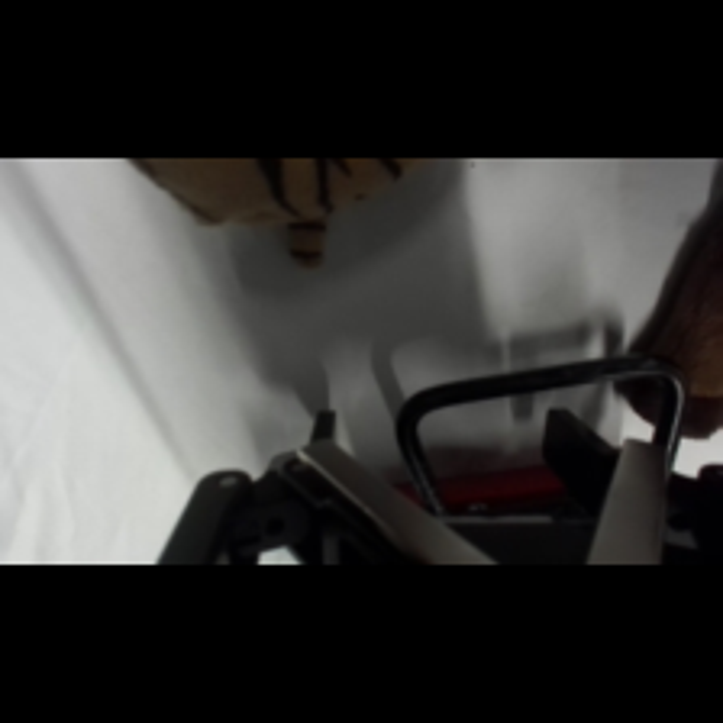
Which one's further back, the dark handle near 534,379 or the spot at pixel 17,388?
the spot at pixel 17,388

Give the depth of the spot at pixel 282,414 relative to the camera.
173 mm

what depth is the spot at pixel 8,424 at
168 mm

Please report the distance between the lens and the spot at pixel 363,298.
154 mm

How far off is the spot at pixel 392,237 from whoever took this picture?
145 mm

The spot at pixel 114,346 and the spot at pixel 321,443: which of them is farther from the lens?
the spot at pixel 114,346

Taking depth into account, what's the distance between the spot at pixel 114,346 and the dark handle near 534,379?
162 mm

How far is the spot at pixel 363,298 to the spot at pixel 282,414?
63 mm

